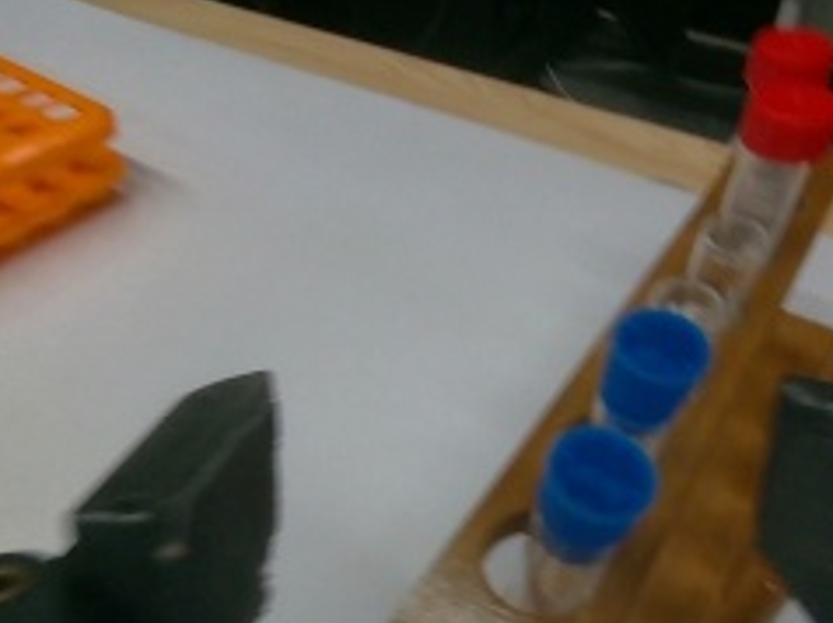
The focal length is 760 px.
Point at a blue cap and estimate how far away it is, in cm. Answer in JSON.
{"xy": [596, 491], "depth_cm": 11.2}
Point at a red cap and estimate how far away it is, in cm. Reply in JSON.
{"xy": [792, 113], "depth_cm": 17.0}
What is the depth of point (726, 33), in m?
1.993
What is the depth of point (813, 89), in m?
0.177
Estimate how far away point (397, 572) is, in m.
0.237
